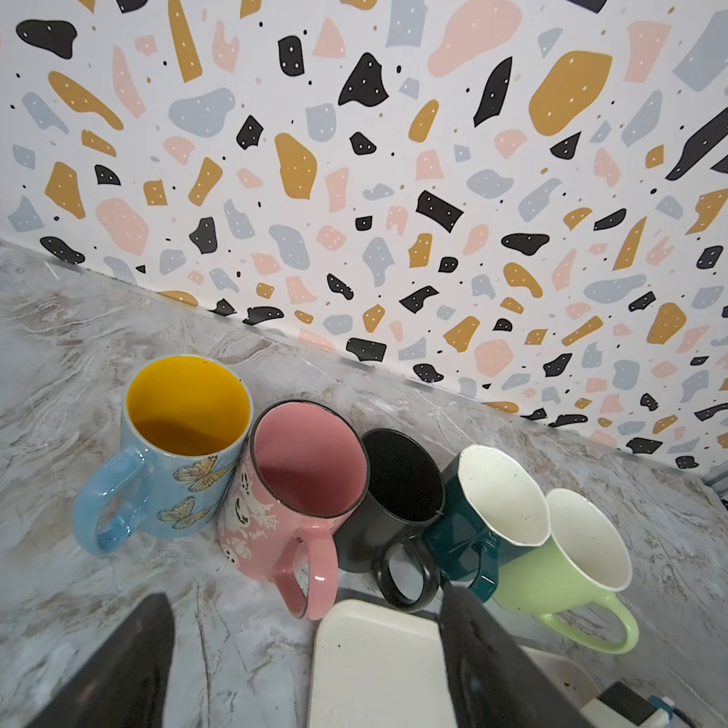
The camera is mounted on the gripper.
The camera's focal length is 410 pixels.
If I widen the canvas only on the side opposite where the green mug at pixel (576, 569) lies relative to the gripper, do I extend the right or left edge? left
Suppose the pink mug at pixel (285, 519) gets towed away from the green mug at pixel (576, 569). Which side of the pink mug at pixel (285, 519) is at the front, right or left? left
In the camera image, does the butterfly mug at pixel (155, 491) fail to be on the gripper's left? no
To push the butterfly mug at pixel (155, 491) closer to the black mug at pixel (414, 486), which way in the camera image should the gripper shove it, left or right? right
